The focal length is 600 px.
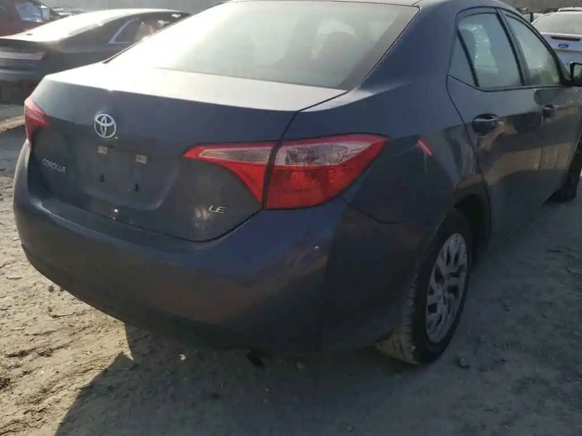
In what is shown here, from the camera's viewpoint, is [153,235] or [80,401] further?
[80,401]

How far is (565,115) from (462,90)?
1791 mm

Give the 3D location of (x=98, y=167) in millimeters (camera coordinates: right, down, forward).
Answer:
(-734, -194, 2269)

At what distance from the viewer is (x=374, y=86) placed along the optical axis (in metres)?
2.28

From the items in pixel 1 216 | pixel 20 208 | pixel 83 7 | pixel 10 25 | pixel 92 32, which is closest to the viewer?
pixel 20 208

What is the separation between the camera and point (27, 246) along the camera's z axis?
2535mm

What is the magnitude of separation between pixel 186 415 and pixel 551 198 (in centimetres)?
391

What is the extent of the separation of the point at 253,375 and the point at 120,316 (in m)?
0.73

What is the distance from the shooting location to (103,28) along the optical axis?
7.30 metres

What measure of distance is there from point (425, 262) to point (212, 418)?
1.08 metres

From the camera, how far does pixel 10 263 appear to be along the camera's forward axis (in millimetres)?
3711

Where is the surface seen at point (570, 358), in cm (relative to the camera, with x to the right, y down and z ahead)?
(134, 68, 292)

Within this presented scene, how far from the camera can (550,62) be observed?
408 centimetres

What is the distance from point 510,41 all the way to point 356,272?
218 centimetres

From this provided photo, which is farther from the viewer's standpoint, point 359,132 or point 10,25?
point 10,25

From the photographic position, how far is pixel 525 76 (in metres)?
3.56

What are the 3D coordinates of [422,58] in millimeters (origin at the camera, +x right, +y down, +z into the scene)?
(557, -679, 2537)

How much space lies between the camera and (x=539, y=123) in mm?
3590

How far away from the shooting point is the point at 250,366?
9.08 feet

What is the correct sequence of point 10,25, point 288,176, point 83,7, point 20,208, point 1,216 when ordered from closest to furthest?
point 288,176, point 20,208, point 1,216, point 10,25, point 83,7

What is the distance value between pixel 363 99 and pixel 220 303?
0.89 metres

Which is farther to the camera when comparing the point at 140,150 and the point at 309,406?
the point at 309,406

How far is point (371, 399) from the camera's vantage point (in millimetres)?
2597
